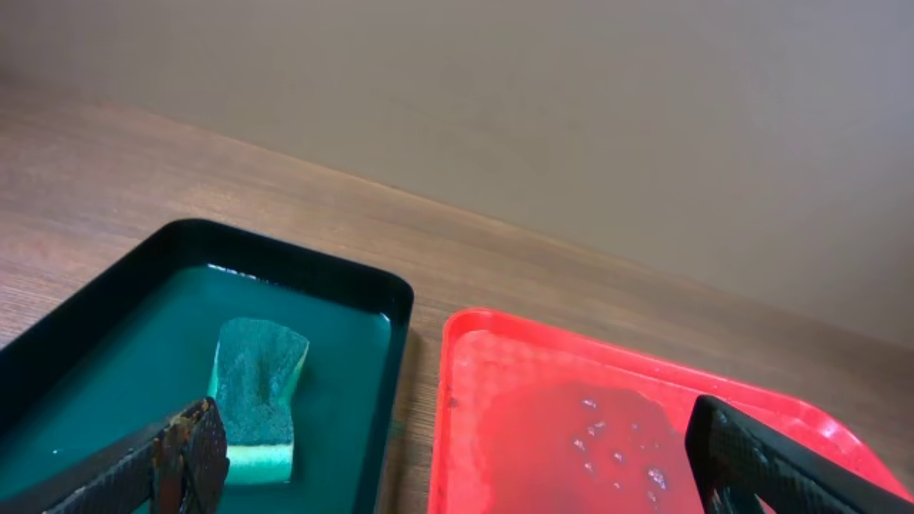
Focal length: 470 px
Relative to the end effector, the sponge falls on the left.
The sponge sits 0.26 m from the camera.
